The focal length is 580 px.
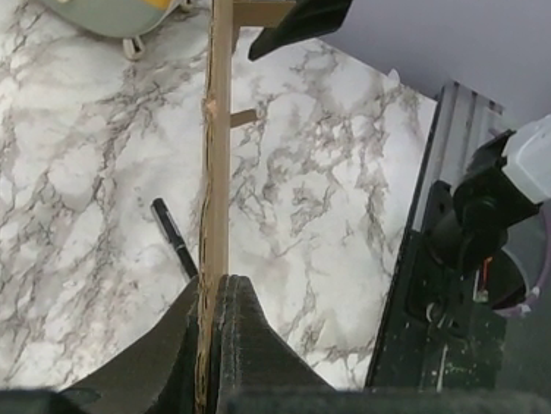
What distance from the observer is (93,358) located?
0.452 m

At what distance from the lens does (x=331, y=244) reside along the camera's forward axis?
60.6 centimetres

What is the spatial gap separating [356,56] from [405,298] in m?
0.385

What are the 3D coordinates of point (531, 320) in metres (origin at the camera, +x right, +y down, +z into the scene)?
(0.280, 0.125, 0.640)

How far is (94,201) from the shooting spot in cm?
53.4

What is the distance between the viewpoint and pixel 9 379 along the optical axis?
1.382 feet

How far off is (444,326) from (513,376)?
86 millimetres

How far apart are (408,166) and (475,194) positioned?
174 mm

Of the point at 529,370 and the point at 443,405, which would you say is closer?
the point at 443,405

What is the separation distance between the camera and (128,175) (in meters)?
0.565

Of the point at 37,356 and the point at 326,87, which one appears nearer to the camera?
the point at 37,356

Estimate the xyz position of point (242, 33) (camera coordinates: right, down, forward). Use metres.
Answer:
(-0.044, -0.227, 0.755)

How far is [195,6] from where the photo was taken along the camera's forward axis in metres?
0.753

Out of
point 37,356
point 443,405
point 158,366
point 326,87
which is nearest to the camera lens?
point 443,405

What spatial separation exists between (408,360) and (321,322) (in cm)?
9.3

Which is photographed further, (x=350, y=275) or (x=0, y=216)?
(x=350, y=275)

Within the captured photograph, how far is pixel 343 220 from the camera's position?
0.632 metres

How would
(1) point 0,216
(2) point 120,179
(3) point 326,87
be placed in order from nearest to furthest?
(1) point 0,216 < (2) point 120,179 < (3) point 326,87

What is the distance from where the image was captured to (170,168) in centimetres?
58.8

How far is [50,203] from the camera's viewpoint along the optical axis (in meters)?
0.517

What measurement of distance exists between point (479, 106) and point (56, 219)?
0.613m

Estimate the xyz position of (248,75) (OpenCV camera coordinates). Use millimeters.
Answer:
(-34, -161, 711)

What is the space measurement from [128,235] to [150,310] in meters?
0.077
